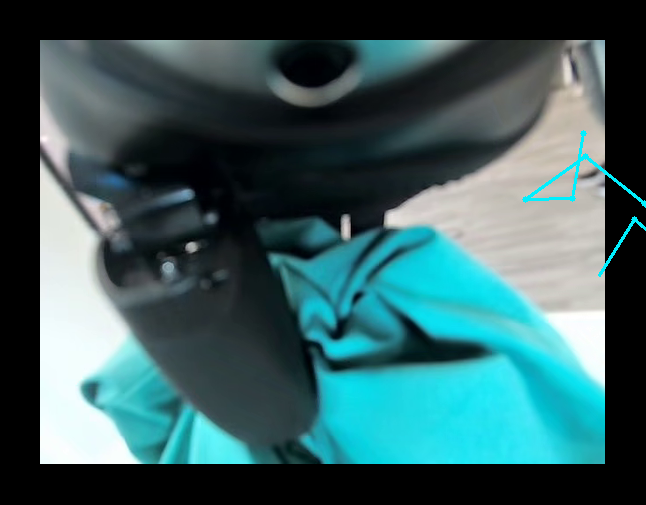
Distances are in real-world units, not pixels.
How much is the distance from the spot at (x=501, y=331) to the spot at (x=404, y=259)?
38 millimetres
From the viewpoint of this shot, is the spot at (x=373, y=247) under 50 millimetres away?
no
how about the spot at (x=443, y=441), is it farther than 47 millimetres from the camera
yes
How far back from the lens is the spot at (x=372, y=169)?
60 millimetres
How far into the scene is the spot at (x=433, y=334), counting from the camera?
82 millimetres
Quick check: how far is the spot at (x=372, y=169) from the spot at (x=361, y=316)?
42 millimetres
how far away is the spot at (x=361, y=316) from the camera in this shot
80 millimetres
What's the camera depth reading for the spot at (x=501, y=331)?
83 millimetres
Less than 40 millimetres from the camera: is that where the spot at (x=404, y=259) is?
no
